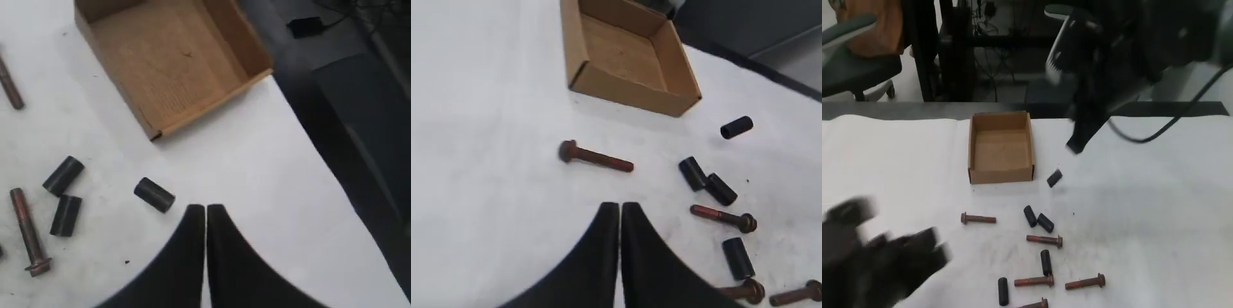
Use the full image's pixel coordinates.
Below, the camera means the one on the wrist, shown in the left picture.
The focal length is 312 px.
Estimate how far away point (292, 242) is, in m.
0.358
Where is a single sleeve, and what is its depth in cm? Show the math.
Position in the image: (154, 195)
Edge pixels: (137, 184), (171, 206)
Size in pixels = sqrt((171 - 137)**2 + (206 - 184)**2) = 40 px
Physical size ~ 3.9 cm
Distance = focal length * physical size / size in pixels = 312 * 3.9 / 40 = 30.4 cm
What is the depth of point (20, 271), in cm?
26.3
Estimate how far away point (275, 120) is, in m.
0.387
